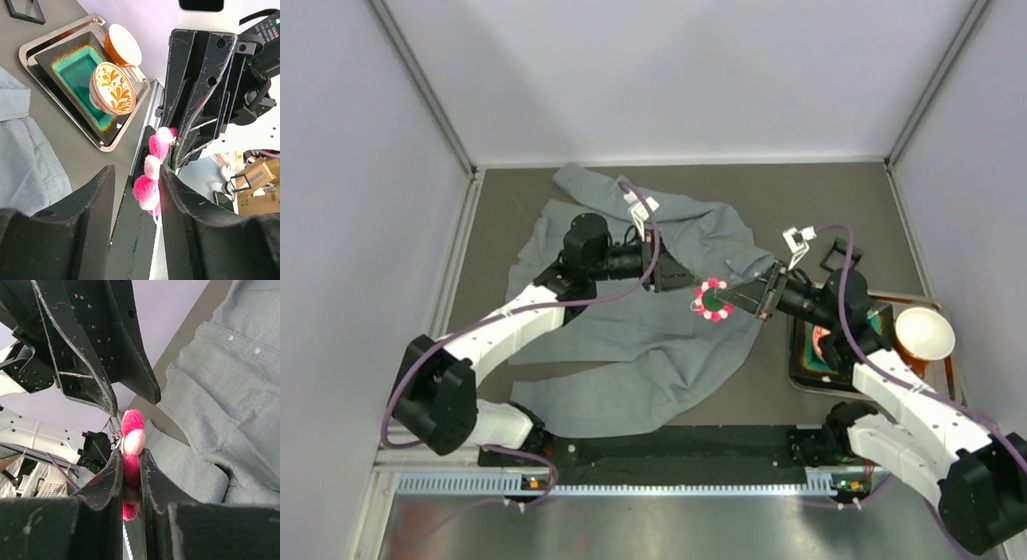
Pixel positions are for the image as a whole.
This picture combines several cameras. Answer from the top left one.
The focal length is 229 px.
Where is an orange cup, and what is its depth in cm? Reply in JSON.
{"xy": [122, 44], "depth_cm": 57.8}
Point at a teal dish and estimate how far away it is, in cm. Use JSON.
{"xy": [69, 75], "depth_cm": 46.2}
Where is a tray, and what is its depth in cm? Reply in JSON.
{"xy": [32, 58], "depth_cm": 40.8}
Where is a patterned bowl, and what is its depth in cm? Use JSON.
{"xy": [114, 87], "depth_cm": 51.8}
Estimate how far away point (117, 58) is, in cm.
56.3
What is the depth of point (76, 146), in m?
0.430
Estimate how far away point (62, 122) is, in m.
0.424
